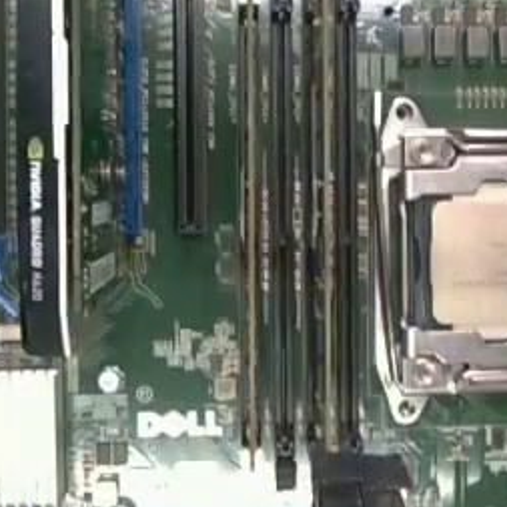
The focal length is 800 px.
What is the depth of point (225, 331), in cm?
25.0
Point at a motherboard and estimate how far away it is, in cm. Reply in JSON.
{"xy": [239, 147], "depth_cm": 25.0}
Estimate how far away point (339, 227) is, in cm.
25.1
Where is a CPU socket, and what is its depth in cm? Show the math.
Position in the image: (493, 291)
Endpoints: (493, 129), (493, 391)
Apparent span = 391 - 129 = 262 px
Actual span ≈ 8.3 cm
Depth = focal length · actual span / apparent span = 800 · 8.3 / 262 = 25.3 cm
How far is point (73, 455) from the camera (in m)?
0.247
